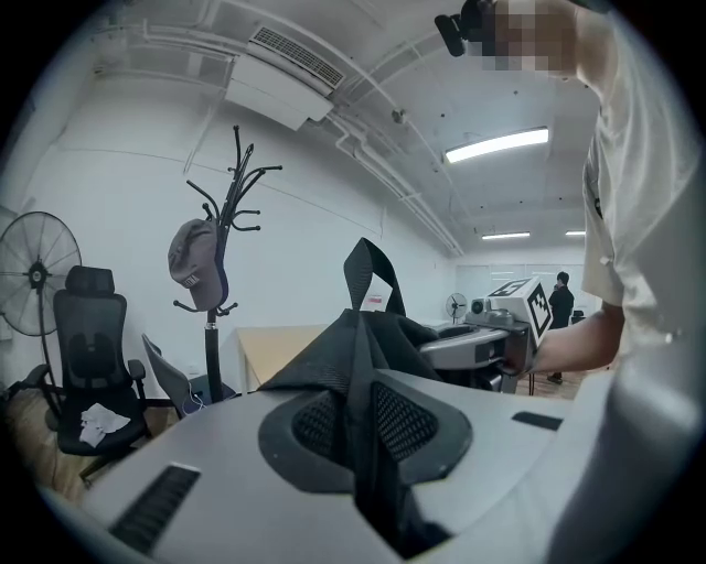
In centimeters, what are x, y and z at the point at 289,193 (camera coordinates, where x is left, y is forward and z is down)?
(70.0, 160.7, -98.0)

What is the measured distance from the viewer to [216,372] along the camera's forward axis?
0.476 metres

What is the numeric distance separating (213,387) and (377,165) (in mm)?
2554

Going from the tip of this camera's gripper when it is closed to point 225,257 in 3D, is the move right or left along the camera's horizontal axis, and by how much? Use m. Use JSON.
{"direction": "left", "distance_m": 1.128}

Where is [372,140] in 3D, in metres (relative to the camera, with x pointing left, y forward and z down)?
(-0.257, 1.931, -2.045)

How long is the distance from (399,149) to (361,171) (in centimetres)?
67.4

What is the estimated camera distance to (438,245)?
4.514 m

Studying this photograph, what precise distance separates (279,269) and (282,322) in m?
0.545

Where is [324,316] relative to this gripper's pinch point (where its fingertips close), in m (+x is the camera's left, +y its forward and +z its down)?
(0.363, 1.859, 0.351)

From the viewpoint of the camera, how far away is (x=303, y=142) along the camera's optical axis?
1.658 metres

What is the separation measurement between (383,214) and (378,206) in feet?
0.516

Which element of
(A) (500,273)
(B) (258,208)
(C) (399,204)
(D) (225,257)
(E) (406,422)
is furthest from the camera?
(A) (500,273)

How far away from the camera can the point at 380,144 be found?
2.007 meters

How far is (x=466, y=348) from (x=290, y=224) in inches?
72.17

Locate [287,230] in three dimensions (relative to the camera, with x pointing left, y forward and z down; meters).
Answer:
(0.699, 1.627, -0.553)

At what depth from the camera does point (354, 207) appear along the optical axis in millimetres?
2255

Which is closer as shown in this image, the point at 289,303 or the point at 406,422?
the point at 406,422

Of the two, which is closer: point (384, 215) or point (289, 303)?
point (289, 303)

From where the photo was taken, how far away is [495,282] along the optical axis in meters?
4.305

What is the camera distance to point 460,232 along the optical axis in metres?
4.818

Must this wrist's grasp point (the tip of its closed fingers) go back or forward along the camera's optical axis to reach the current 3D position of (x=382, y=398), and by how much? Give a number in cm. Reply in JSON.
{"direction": "back", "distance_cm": 2.7}

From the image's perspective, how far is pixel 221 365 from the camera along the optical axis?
3.826ft

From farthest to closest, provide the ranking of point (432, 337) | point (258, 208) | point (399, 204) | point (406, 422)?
point (399, 204) → point (258, 208) → point (432, 337) → point (406, 422)

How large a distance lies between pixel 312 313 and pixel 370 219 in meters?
1.645

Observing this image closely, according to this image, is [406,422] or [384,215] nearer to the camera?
[406,422]

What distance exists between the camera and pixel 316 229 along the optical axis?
185.7cm

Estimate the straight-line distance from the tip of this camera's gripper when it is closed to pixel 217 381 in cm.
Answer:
71.4
